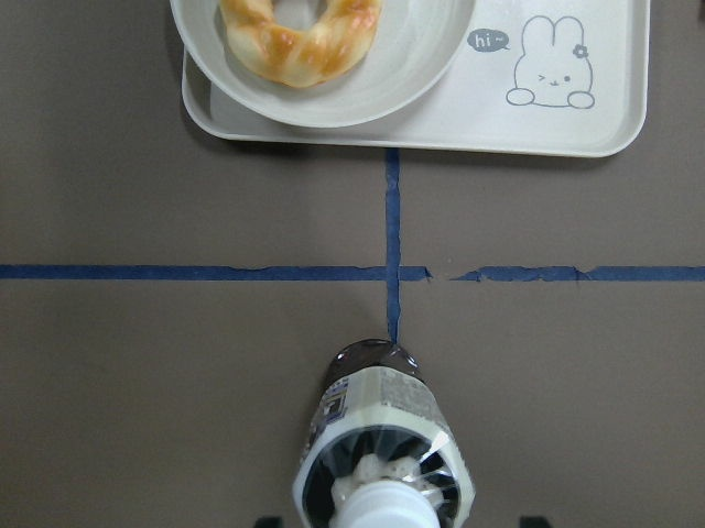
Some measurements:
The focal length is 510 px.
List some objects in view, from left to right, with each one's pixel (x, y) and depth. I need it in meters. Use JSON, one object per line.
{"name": "ring-shaped bread", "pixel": [344, 34], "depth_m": 0.320}
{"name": "white plate", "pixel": [415, 42], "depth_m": 0.346}
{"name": "white rectangular tray", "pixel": [489, 100], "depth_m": 0.351}

